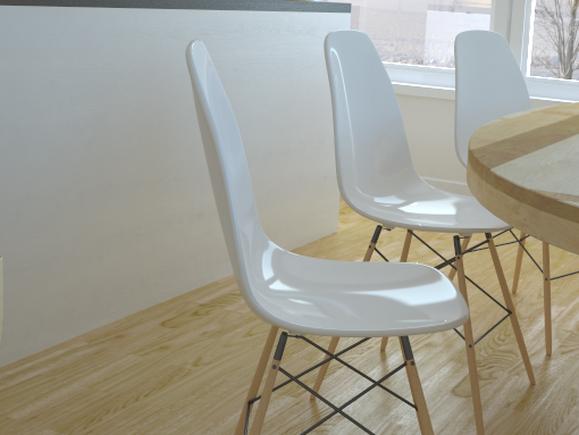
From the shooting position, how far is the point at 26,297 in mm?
2726

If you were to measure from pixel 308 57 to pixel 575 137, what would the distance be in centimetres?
188

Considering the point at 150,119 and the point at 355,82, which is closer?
the point at 355,82

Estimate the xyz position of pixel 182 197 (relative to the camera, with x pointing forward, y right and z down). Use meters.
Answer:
(3.24, -0.34, -0.07)

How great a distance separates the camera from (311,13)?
148 inches

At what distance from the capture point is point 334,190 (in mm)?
4146

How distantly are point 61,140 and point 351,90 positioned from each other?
0.78 meters

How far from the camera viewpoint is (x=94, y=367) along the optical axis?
2.71 metres

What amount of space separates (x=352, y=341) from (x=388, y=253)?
1.00 metres

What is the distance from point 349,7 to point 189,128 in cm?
113

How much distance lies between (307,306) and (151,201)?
4.59 feet

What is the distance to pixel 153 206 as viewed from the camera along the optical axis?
3.12 metres

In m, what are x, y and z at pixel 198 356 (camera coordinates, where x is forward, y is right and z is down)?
(2.81, -0.24, 0.37)

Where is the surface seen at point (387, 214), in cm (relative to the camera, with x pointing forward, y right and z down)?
(250, 24, -1)

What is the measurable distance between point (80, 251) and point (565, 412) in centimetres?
137

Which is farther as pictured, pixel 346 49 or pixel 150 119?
pixel 150 119

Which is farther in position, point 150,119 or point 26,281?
point 150,119

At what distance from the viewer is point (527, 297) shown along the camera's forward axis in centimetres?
343

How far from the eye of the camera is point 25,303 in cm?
273

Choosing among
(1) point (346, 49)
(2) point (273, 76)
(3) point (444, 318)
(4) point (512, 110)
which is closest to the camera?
(3) point (444, 318)

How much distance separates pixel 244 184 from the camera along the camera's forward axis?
1919 millimetres

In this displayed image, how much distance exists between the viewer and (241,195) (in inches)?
74.5

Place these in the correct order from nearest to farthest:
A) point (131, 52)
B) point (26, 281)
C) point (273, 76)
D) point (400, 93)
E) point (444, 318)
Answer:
point (444, 318) → point (26, 281) → point (131, 52) → point (273, 76) → point (400, 93)
